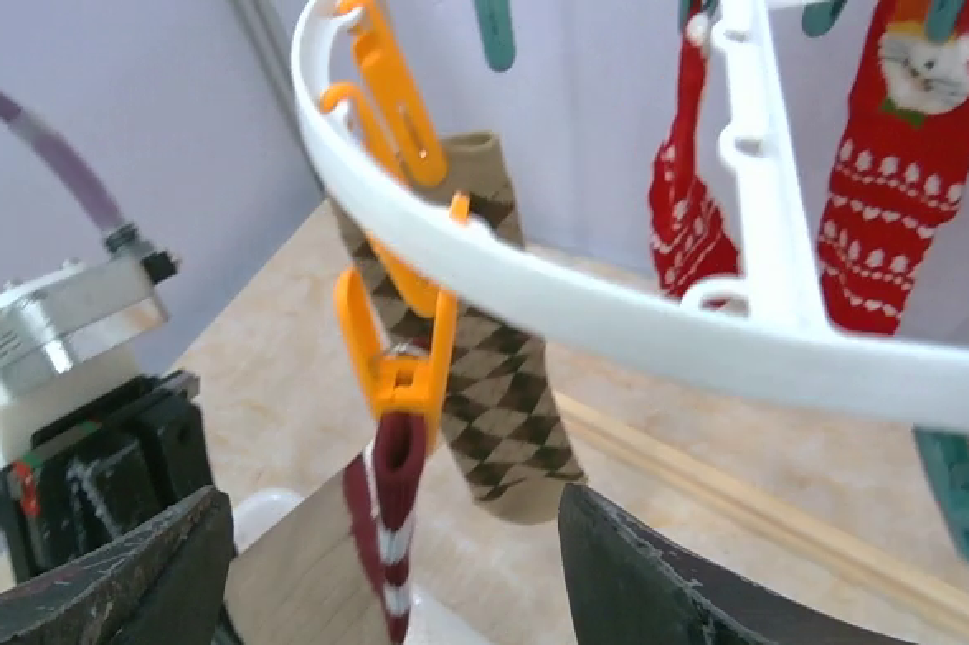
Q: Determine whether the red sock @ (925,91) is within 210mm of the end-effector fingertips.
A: no
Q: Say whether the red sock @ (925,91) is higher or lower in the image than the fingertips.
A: higher
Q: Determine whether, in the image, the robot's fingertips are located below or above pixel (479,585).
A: above
